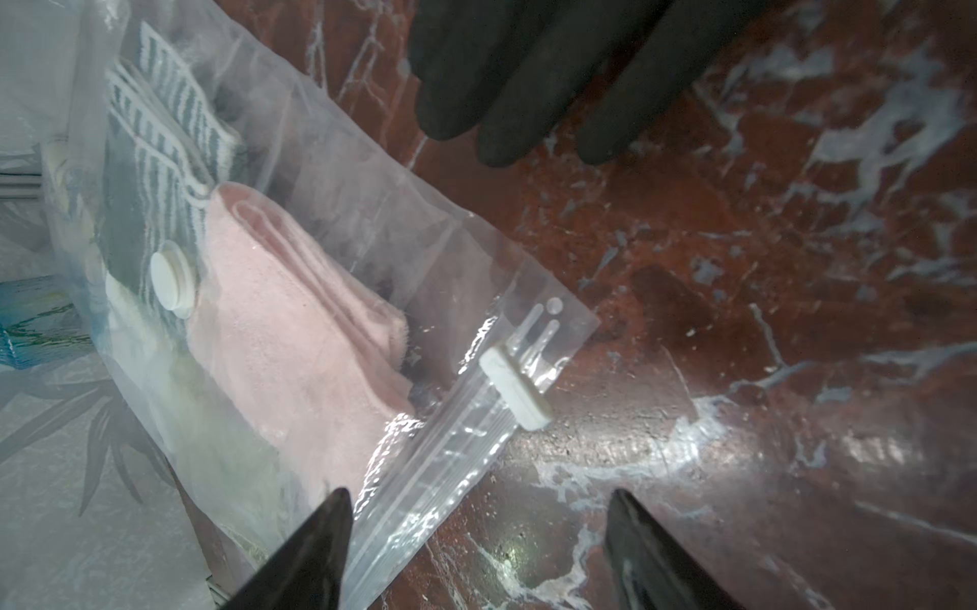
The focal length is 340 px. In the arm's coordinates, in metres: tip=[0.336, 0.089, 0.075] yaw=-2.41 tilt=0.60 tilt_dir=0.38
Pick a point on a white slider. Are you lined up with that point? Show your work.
White slider: pixel (514, 389)
Spot straight below the gripper: (565, 395)
Error right in the image ≈ -0.008 m
Error up in the image ≈ 0.015 m
Image right, in the arm's axes = (cos(yaw), sin(yaw)) = (cos(-2.41), sin(-2.41)) = (-0.744, -0.668)
Image up, in the arm's axes = (-sin(yaw), cos(yaw)) = (0.668, -0.744)
Move = error right × image right + error up × image up = -0.008 × (-0.744, -0.668) + 0.015 × (0.668, -0.744) = (0.016, -0.006) m
Target = tip + move = (0.336, 0.089) + (0.016, -0.006) = (0.352, 0.083) m
Length of the move = √(0.016² + (-0.006)²) = 0.017 m
Lined up (within 0.02 m)? 0.017 < 0.02, so yes
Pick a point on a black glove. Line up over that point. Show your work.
Black glove: pixel (528, 80)
Spot straight below the gripper: (565, 395)
Error right in the image ≈ -0.012 m
Error up in the image ≈ 0.110 m
Image right, in the arm's axes = (cos(yaw), sin(yaw)) = (cos(-2.41), sin(-2.41)) = (-0.744, -0.668)
Image up, in the arm's axes = (-sin(yaw), cos(yaw)) = (0.668, -0.744)
Move = error right × image right + error up × image up = -0.012 × (-0.744, -0.668) + 0.110 × (0.668, -0.744) = (0.082, -0.074) m
Target = tip + move = (0.336, 0.089) + (0.082, -0.074) = (0.418, 0.015) m
Length of the move = √(0.082² + (-0.074)²) = 0.110 m
Lined up already (within 0.02 m)? 0.110 ≥ 0.02, so no
